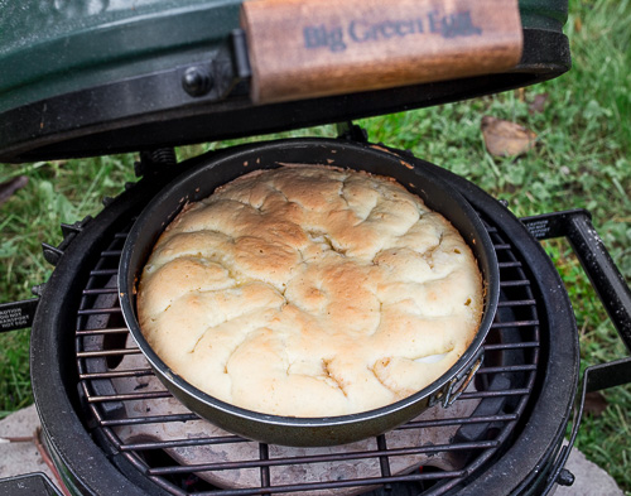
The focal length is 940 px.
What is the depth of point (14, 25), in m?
0.57
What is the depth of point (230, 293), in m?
0.67
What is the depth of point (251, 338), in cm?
64.1
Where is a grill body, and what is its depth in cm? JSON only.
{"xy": [475, 448], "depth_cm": 63.3}
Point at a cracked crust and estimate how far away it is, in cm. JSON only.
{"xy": [309, 292], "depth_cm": 67.1}
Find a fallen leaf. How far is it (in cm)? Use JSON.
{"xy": [506, 136], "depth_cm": 123.9}
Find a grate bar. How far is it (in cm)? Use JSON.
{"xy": [319, 458], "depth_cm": 62.4}
